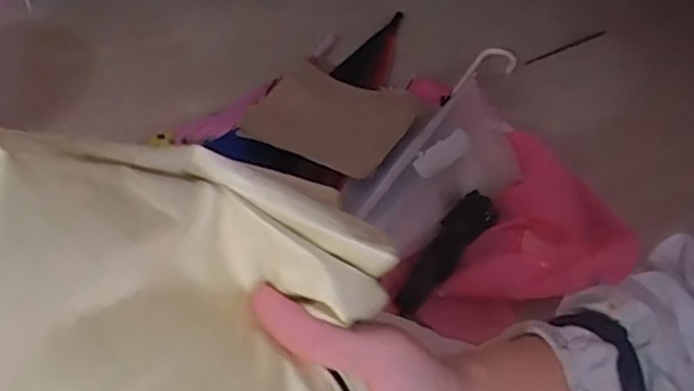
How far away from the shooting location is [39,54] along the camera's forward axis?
1.373 meters

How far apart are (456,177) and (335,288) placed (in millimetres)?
825

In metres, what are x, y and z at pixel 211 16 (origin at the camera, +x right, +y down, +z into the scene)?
(-0.324, -0.427, 1.464)

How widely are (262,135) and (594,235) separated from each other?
1.962 feet

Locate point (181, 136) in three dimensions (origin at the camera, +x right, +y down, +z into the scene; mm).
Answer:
(-298, -106, 1100)

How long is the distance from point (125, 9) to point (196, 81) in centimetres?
23.1

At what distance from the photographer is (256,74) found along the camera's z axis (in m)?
1.522

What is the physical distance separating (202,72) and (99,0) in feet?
0.924

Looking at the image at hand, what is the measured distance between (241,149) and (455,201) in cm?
36.4

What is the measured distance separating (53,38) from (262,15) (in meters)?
0.480

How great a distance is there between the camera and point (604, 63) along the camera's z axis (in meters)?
1.351

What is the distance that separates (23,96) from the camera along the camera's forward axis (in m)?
1.371

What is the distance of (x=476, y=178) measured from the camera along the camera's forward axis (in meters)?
1.035

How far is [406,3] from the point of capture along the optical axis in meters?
1.331

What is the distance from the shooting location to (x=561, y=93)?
1298 millimetres

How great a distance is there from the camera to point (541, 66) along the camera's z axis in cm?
125.2

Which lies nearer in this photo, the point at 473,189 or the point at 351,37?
the point at 473,189

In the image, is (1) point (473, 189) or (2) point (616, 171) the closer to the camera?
(1) point (473, 189)

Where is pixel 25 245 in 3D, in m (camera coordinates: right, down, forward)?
(-0.080, 0.013, 0.151)

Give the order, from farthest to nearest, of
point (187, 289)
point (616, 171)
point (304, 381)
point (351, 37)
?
point (351, 37) → point (616, 171) → point (304, 381) → point (187, 289)

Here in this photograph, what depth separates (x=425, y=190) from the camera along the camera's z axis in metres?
1.000

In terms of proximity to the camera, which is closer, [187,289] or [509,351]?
[187,289]

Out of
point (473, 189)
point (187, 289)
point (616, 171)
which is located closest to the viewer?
point (187, 289)
